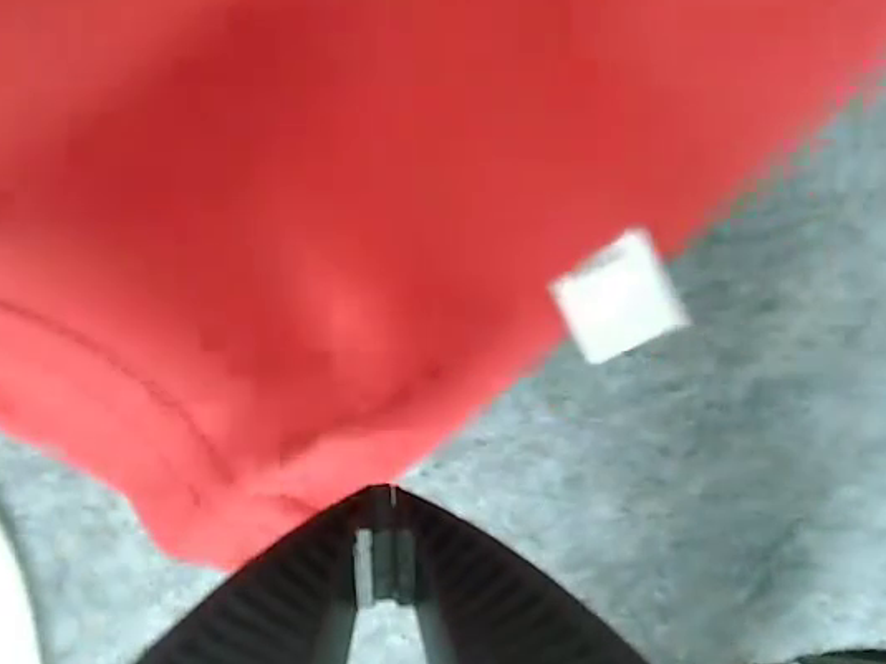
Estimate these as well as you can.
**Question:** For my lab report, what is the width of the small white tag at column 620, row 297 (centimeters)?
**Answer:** Approx. 2.0 centimeters.

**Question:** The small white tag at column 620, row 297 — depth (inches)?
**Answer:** Approx. 5.4 inches.

